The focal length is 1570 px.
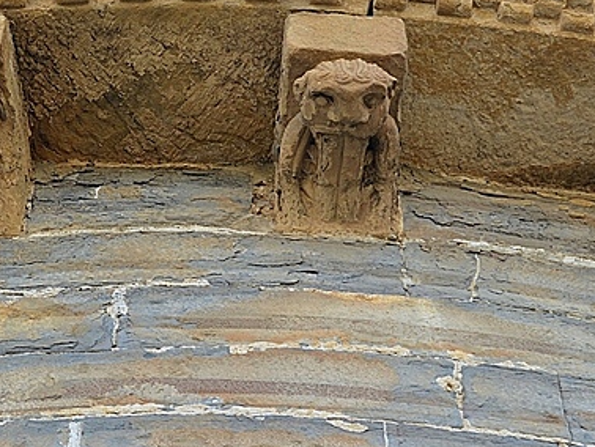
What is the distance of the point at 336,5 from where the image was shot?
4023 mm

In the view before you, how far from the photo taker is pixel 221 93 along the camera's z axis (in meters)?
4.07

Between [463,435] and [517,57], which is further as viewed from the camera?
[517,57]

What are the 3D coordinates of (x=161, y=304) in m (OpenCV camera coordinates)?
(-0.30, 0.18, 3.46)

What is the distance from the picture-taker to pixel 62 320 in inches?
135

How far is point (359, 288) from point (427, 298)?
0.15 m

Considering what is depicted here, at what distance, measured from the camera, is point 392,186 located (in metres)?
3.80

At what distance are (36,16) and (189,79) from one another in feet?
1.38

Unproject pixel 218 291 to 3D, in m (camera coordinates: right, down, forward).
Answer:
(-0.18, 0.15, 3.50)

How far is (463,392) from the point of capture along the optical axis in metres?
3.24

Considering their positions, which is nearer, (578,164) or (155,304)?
(155,304)

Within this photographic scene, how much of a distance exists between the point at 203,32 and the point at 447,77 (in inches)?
25.2

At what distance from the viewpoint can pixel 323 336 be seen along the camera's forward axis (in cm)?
337

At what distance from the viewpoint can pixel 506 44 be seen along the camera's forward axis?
3998 millimetres

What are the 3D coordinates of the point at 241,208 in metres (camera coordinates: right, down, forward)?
(-0.14, -0.04, 3.93)

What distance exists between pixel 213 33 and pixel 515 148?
84 cm

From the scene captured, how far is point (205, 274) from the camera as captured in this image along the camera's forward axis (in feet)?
11.8

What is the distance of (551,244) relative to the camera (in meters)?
3.89

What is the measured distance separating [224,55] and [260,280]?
74 cm

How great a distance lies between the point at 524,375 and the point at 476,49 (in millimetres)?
1032

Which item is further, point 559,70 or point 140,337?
point 559,70
